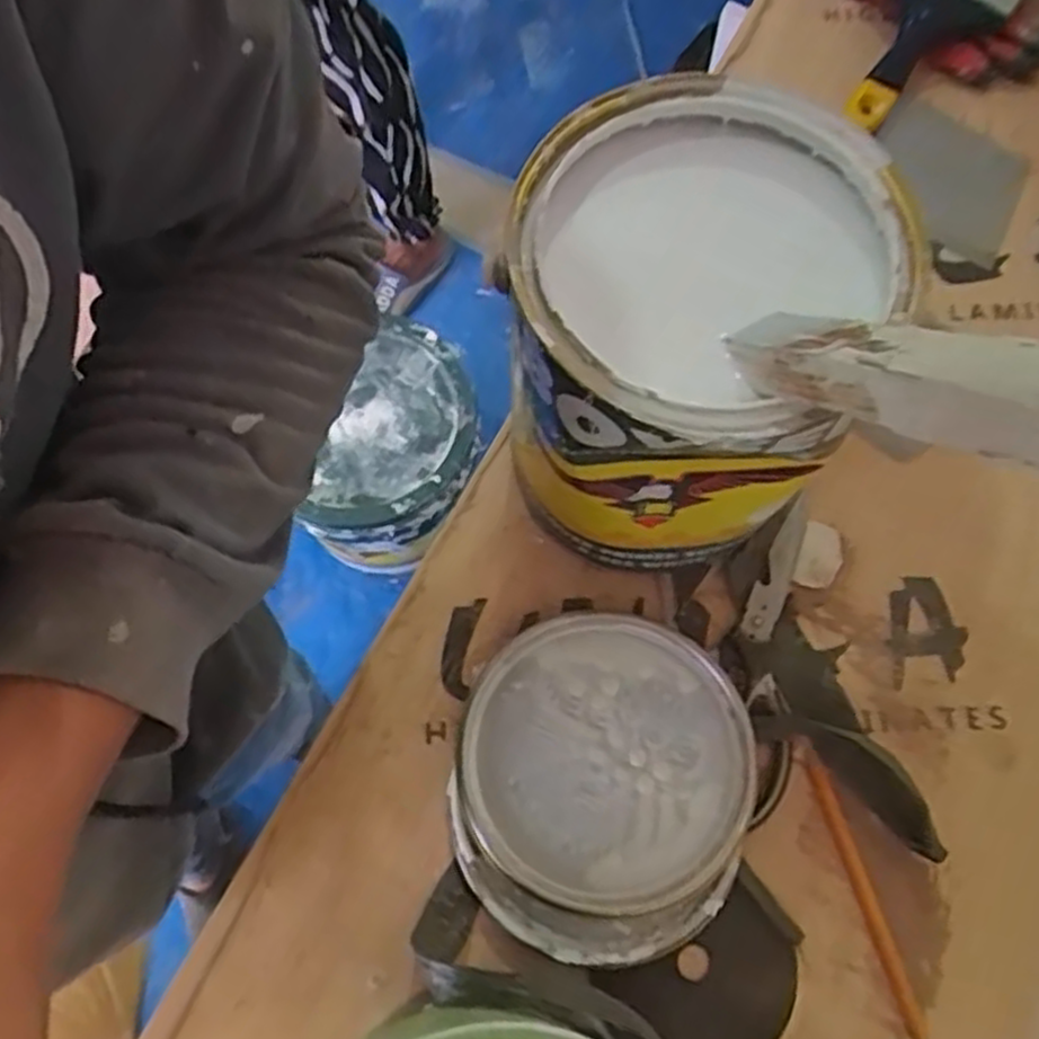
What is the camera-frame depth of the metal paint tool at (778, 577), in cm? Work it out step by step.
Edges: (804, 494), (747, 640)
Physical size across the view ≈ 9.0 cm
Size in the image = sqrt((804 - 747)^2 + (640 - 494)^2) = 157 px
Focal length ≈ 850 px
Depth = focal length * physical size / size in the image = 850 * 9.0 / 157 = 48.7 cm
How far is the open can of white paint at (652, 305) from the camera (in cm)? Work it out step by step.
Edges: (706, 72), (706, 560)
Physical size across the view ≈ 24.2 cm
Size in the image = 560 - 72 = 488 px
Depth = focal length * physical size / size in the image = 850 * 24.2 / 488 = 42.2 cm
